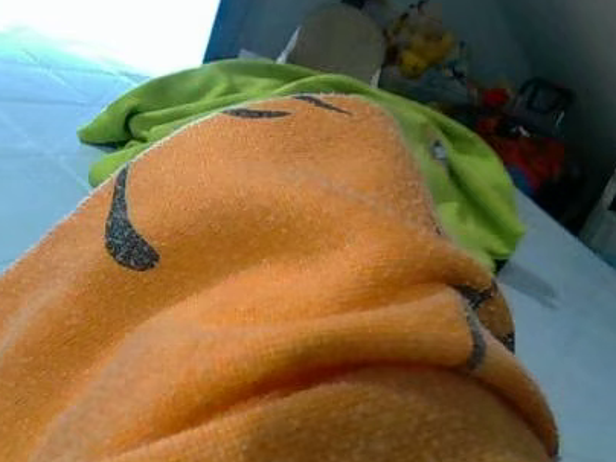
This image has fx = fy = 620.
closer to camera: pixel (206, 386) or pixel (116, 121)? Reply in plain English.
The nearer one is pixel (206, 386).
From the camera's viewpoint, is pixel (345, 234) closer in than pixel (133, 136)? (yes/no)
yes
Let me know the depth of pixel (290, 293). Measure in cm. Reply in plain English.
Somewhere near 7.6 centimeters.
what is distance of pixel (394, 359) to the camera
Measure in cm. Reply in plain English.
Maybe 7.1 centimeters.
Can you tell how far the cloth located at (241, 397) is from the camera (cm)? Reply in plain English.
About 6.6 centimeters from the camera.
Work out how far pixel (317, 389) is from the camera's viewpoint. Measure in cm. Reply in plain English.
Maybe 6.6 centimeters.
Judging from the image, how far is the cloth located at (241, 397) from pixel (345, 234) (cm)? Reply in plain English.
Approximately 2.6 centimeters.
